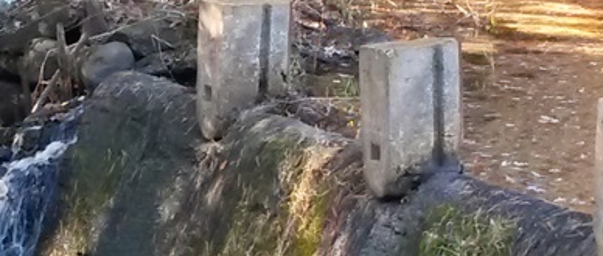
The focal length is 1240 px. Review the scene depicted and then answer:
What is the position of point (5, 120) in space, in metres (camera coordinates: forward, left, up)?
(9.08, 2.20, 0.06)

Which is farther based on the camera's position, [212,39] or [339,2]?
[339,2]

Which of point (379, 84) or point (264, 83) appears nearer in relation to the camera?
point (379, 84)

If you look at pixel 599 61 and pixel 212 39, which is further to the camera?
pixel 599 61

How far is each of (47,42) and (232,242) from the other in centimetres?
338

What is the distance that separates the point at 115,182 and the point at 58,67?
165 centimetres

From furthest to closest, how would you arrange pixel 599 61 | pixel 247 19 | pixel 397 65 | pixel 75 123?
pixel 599 61
pixel 75 123
pixel 247 19
pixel 397 65

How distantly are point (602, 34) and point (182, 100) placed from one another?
531 centimetres

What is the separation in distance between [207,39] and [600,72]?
408cm

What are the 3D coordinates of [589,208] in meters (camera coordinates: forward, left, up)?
(5.87, -1.35, -0.38)

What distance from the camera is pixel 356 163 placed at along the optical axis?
5.13 metres

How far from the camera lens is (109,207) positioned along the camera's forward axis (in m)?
7.09

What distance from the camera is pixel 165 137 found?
22.1 feet

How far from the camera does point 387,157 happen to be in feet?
15.6

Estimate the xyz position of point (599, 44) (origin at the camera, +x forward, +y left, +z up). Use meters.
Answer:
(10.41, -2.48, 0.70)

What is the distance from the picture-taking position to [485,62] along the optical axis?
9.51 meters

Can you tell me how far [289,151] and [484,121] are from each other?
2.43 meters

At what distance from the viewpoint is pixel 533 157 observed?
682 centimetres

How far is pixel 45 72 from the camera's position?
340 inches

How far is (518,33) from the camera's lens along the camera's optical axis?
10830 mm

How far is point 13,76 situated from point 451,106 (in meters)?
5.18

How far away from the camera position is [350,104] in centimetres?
761

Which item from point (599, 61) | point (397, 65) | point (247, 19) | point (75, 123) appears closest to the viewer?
point (397, 65)
